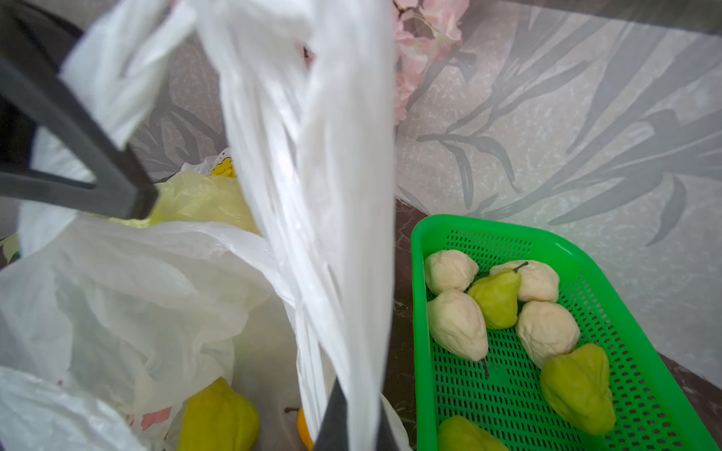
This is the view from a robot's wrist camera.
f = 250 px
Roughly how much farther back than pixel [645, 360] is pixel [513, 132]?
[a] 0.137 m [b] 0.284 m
a
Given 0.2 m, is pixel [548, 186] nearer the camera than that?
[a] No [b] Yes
a
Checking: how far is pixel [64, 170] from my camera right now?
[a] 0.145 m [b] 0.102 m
b
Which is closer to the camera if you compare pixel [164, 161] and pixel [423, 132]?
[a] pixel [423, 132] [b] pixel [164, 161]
a
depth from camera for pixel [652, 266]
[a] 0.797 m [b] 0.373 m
b
